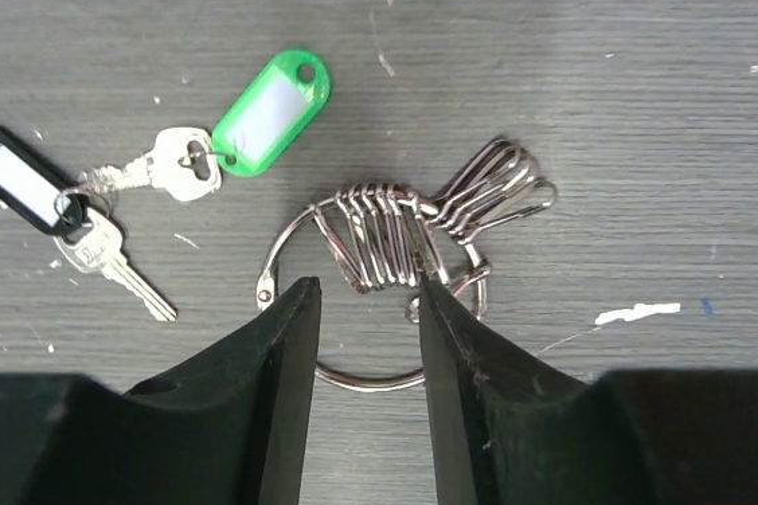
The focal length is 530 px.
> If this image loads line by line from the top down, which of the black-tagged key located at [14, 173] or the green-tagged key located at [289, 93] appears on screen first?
the green-tagged key
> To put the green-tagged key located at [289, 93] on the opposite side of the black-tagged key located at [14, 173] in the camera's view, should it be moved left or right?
left
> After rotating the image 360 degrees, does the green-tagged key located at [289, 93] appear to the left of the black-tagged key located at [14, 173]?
no
